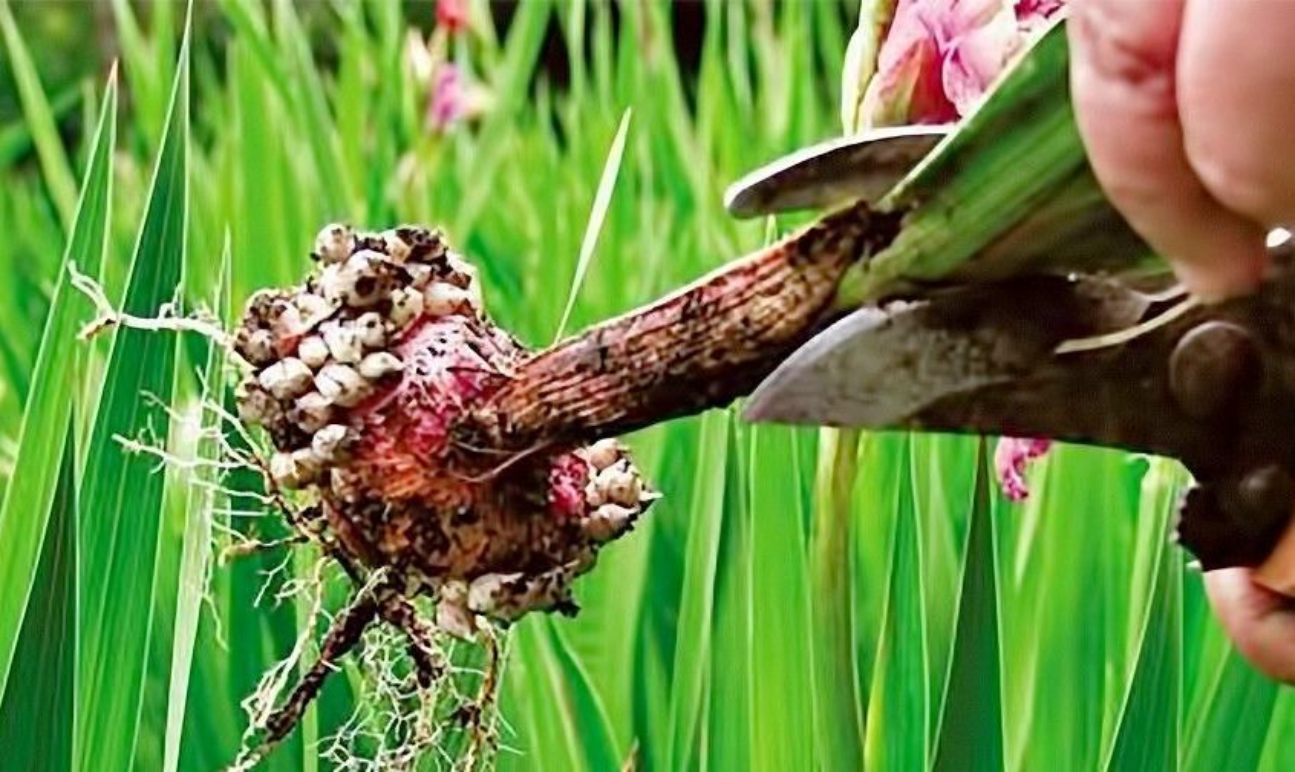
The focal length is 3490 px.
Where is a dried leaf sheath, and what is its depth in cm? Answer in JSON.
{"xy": [685, 342], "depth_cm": 47.4}
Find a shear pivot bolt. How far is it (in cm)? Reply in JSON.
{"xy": [1211, 368], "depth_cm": 47.7}
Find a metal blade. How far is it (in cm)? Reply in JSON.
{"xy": [985, 366], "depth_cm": 47.0}
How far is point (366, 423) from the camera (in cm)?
50.7
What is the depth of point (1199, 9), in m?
0.403
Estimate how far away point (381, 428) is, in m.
0.507
